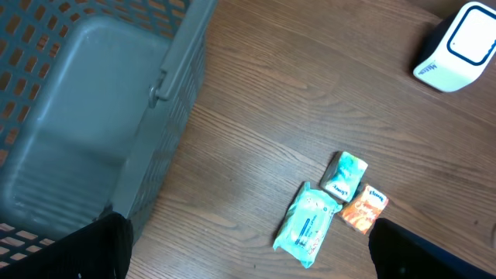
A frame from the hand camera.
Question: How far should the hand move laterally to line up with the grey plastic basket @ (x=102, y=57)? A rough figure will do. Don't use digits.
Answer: twenty-five centimetres left

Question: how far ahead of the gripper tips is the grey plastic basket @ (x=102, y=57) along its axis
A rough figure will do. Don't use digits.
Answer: thirty-seven centimetres

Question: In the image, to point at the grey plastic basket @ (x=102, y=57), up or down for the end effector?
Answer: up

